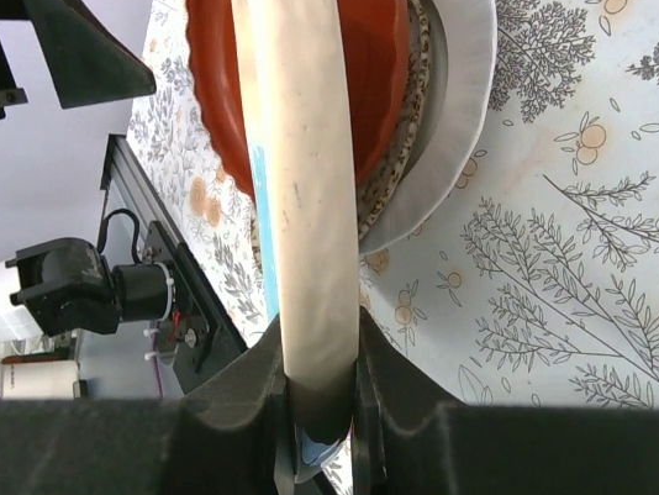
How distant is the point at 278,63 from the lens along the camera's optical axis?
82 millimetres

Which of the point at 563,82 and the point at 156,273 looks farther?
the point at 156,273

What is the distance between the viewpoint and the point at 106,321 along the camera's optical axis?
472mm

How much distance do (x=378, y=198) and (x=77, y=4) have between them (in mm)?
199

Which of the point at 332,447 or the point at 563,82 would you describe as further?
the point at 563,82

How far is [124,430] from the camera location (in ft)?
0.109

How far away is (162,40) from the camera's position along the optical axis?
579 millimetres

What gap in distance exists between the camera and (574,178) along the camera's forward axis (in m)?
0.205

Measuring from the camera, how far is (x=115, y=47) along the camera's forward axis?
0.262m

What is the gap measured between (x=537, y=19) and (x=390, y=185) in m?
0.099

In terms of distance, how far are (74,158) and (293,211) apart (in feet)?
2.411

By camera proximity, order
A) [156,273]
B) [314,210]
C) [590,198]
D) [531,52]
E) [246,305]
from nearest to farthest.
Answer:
[314,210]
[590,198]
[531,52]
[246,305]
[156,273]

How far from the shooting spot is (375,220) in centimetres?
24.1

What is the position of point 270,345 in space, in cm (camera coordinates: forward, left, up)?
(10.7, 1.3, -2.2)

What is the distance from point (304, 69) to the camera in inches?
3.24

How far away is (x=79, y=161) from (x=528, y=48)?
2.225 ft

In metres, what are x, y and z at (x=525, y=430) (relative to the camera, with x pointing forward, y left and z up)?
(0.033, -0.014, -0.013)

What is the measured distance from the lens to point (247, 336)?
1.376ft

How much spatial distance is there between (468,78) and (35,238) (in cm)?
75.4

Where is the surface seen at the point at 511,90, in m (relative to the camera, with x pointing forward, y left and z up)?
(0.228, -0.086, 0.074)

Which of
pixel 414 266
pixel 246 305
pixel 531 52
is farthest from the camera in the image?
pixel 246 305

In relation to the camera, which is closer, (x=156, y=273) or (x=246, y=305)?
(x=246, y=305)

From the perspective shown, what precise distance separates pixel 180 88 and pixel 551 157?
0.433 m
